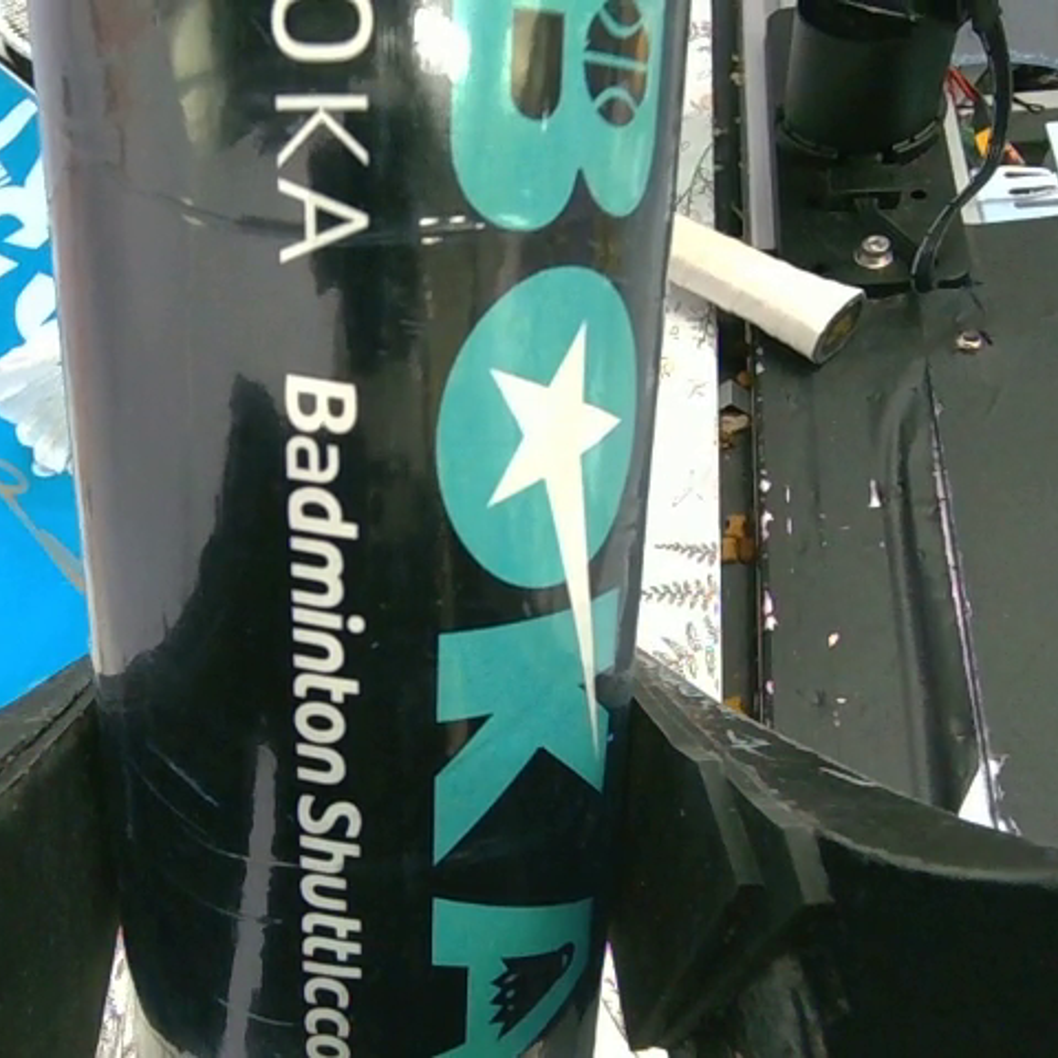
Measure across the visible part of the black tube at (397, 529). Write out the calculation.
True size ~ 5.5 cm
Edge pixels: (87, 529), (640, 529)
Size in the image = 640 - 87 = 553 px
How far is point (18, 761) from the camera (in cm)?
9.6
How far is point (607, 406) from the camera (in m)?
0.09
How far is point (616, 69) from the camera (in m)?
0.08
